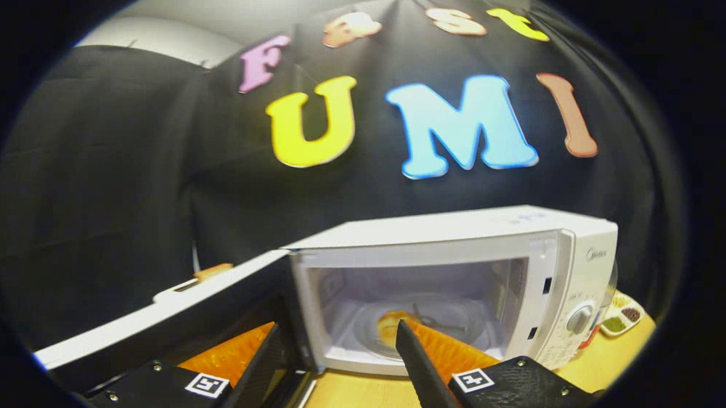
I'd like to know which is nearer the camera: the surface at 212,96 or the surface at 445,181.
the surface at 445,181
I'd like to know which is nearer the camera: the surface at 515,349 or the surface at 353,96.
the surface at 515,349
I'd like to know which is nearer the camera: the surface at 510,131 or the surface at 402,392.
the surface at 402,392
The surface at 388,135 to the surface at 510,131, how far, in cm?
approximately 32cm
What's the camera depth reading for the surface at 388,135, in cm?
approximately 59cm
